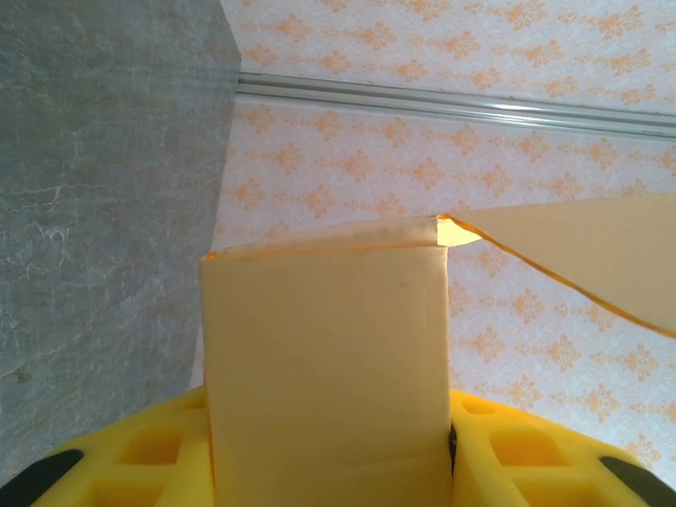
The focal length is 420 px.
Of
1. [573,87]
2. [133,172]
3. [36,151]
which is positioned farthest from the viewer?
[573,87]

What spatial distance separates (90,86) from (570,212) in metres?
0.36

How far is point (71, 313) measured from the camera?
0.33m

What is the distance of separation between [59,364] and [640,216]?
1.225 ft

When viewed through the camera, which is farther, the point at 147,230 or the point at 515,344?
the point at 515,344

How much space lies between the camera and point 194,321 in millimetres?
617

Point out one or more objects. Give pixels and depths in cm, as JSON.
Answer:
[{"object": "box", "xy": [322, 360], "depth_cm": 6.5}]

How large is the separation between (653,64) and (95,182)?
74.2cm

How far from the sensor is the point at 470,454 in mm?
62

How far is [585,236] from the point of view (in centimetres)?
7.1

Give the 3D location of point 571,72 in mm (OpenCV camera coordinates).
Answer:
(369, -281, 636)

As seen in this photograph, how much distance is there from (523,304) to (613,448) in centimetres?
69.0

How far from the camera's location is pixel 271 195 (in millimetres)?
727

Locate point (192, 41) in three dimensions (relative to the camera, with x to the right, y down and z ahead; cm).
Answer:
(-16.8, -25.5, 49.3)

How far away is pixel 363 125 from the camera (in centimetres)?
74.5

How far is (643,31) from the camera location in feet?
1.77

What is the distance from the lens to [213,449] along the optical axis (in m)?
0.07

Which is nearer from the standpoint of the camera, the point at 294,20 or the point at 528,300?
the point at 294,20
